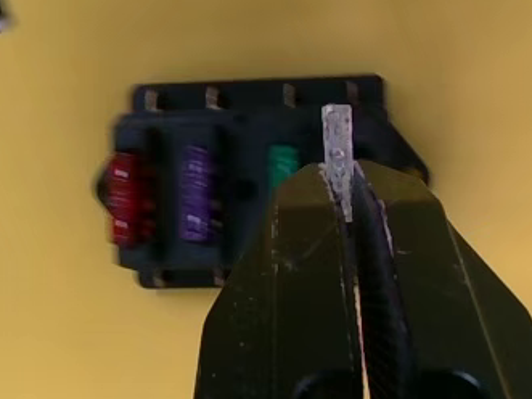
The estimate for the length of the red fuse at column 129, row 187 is 2 centimetres.
